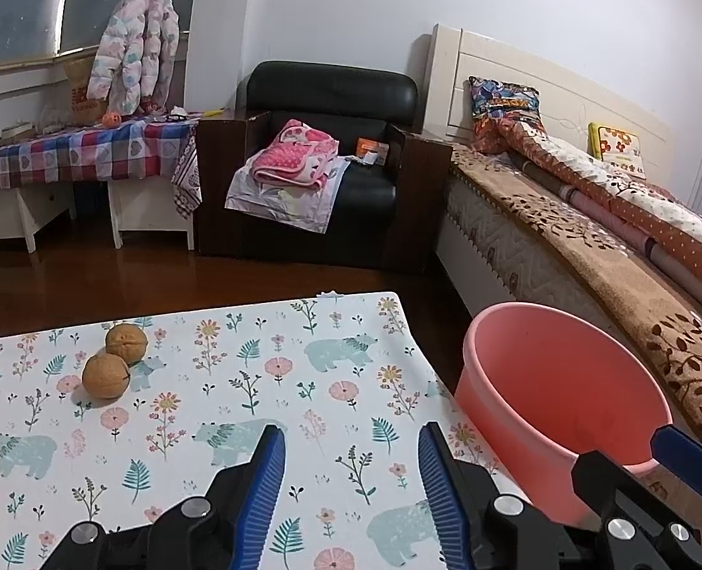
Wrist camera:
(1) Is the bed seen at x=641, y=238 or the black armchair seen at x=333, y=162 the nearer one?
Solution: the bed
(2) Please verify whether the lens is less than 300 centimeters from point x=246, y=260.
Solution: yes
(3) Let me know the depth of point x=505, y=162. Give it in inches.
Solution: 58 inches
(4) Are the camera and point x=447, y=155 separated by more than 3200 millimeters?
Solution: no
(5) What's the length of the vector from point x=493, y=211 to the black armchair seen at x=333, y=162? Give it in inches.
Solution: 25 inches
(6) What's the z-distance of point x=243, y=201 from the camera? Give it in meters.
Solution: 1.31 meters
